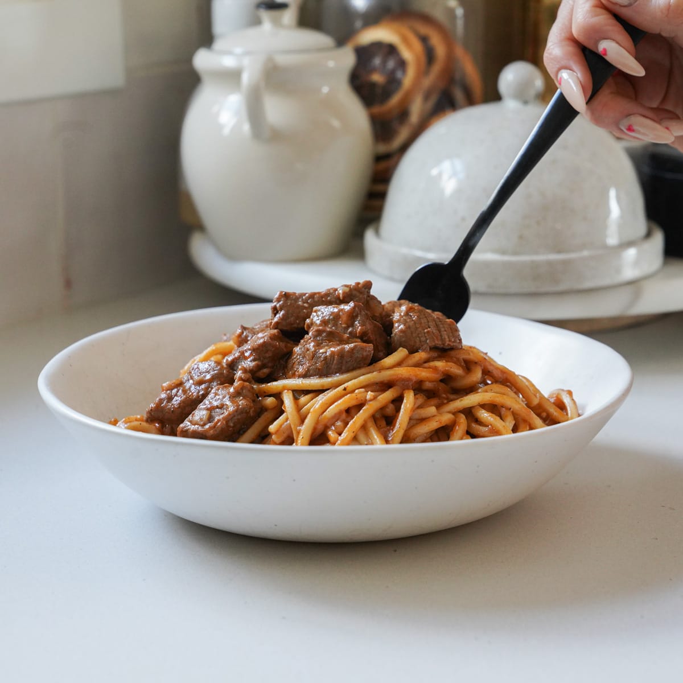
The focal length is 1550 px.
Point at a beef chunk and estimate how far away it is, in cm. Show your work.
Pixel: (306, 301)
Edge pixels: (272, 311), (375, 296)
Size in pixels = sqrt((375 - 272)^2 + (311 - 296)^2) = 104 px
Real size ≈ 4.2 cm
Distance from the camera = focal length * real size / size in pixels = 1550 * 4.2 / 104 = 62.6 cm
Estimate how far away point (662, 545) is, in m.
0.574
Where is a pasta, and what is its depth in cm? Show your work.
Pixel: (395, 403)
Edge pixels: (115, 420), (572, 396)
Size in pixels = sqrt((572 - 115)^2 + (420 - 396)^2) = 458 px
Real size ≈ 17.8 cm
Distance from the camera = focal length * real size / size in pixels = 1550 * 17.8 / 458 = 60.2 cm
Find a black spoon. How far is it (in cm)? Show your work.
Pixel: (540, 140)
Edge pixels: (426, 306), (628, 23)
Size in pixels = sqrt((628 - 426)^2 + (306 - 23)^2) = 348 px
Real size ≈ 14.9 cm
Distance from the camera = focal length * real size / size in pixels = 1550 * 14.9 / 348 = 66.4 cm
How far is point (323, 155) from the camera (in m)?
0.830
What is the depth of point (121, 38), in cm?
91.2
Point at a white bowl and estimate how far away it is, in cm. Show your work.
Pixel: (325, 472)
Edge pixels: (62, 423), (587, 439)
Size in pixels = sqrt((587 - 62)^2 + (439 - 423)^2) = 525 px
Real size ≈ 18.5 cm
Distance from the camera = focal length * real size / size in pixels = 1550 * 18.5 / 525 = 54.6 cm
